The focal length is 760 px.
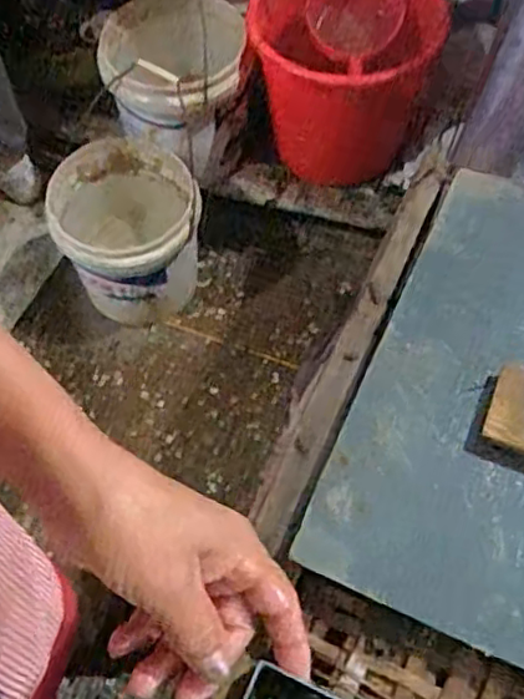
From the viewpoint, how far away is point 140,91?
1.382 m

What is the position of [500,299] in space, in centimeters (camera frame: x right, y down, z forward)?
(13.9, -2.8, 44.8)

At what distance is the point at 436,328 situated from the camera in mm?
444

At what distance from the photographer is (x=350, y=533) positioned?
0.385 m

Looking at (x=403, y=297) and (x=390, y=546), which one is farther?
(x=403, y=297)

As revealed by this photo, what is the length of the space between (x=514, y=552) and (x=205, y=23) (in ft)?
4.318

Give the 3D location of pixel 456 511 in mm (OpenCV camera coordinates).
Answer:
(100, 84, 391)

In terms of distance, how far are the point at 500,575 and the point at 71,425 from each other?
222mm

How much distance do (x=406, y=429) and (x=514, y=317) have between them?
0.312 ft

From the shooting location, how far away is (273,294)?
158.0 cm

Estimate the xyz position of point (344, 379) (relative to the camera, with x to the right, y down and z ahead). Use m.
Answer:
(0.048, 0.019, 0.450)

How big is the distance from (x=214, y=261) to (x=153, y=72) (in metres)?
0.488

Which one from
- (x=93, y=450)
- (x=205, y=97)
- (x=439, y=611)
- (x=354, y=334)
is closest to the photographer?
(x=93, y=450)

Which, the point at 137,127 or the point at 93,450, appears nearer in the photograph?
the point at 93,450

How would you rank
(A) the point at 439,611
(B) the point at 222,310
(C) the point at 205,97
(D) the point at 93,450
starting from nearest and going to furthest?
(D) the point at 93,450, (A) the point at 439,611, (C) the point at 205,97, (B) the point at 222,310

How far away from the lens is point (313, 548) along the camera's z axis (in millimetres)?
380

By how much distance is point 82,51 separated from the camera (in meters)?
1.629

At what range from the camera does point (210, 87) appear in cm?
137.1

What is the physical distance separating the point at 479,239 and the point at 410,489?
168 millimetres

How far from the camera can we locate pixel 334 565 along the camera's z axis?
1.235 feet

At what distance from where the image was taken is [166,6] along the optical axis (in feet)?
4.924

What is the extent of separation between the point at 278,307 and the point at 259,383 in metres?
0.166

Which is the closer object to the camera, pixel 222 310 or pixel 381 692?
pixel 381 692
